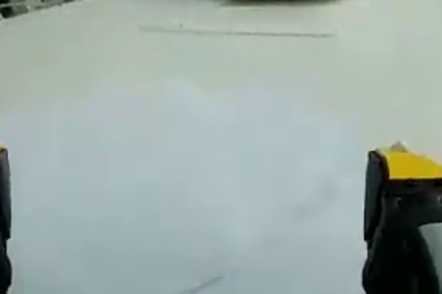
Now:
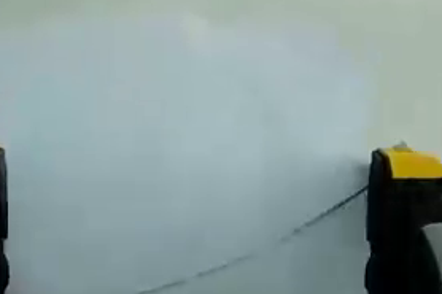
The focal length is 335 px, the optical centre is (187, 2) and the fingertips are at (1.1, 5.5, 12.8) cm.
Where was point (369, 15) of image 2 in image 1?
[342, 59]
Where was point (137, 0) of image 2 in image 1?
[128, 73]
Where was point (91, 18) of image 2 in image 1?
[90, 92]
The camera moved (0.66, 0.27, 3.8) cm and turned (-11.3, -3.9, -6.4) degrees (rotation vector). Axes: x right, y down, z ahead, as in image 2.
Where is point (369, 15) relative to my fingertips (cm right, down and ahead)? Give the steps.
Match in image 1: (342, 59)
Lens distortion: too large to triangulate
Depth ≈ 26.1 cm
Right of the camera ≈ 15.9 cm
Down from the camera ≈ 1.1 cm
Offset = (right, down, depth) - fingertips = (15.9, 1.1, 26.1) - (1.1, 5.5, 12.8) = (14.8, -4.4, 13.3) cm
Between the fingers? no
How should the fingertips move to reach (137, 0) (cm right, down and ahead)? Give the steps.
Match in image 1: (128, 73)
Lens distortion: small
Corrected for the turn = (128, 73) rotated by (11.3, 3.9, 6.4) degrees = (149, 0)
Parallax in x = 149 - 137 = 12 px
Pixels from centre = 149 - 187 = -38 px
Depth = (focal length * move right - pixels from centre * move ahead) / parallax = (335 * 0.66 - (-38) * 3.8) / 12 = (221.1 - (-144.4)) / 12 = 365.5 / 12 = 30.5 cm
Right of the camera = (x - centre x) * depth / focal length = (137 - 187) * 30.5 / 335 = -4.6 cm
Down from the camera = (y - centre y) * depth / focal length = (0 - 2) * 30.5 / 335 = -0.2 cm
Offset = (right, down, depth) - fingertips = (-4.6, -0.2, 30.5) - (1.1, 5.5, 12.8) = (-5.7, -5.7, 17.7) cm
Between the fingers? no
